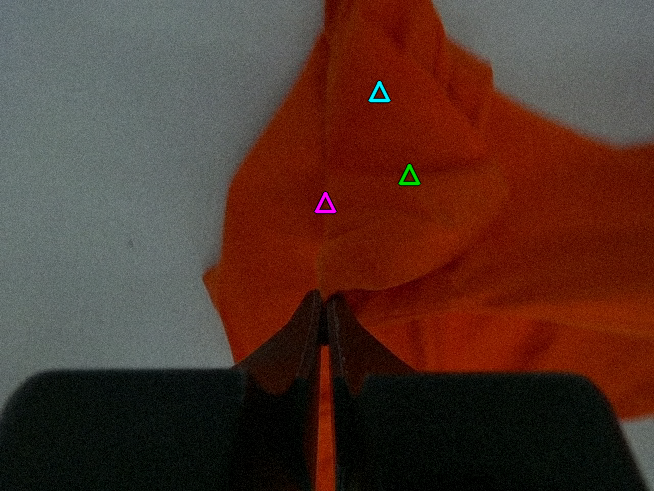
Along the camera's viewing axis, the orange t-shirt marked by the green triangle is 23.3cm out.
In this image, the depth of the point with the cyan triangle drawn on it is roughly 22.9cm.
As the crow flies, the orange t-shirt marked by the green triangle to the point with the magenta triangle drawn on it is 5.3cm.
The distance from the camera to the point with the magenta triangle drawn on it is 24.9cm.
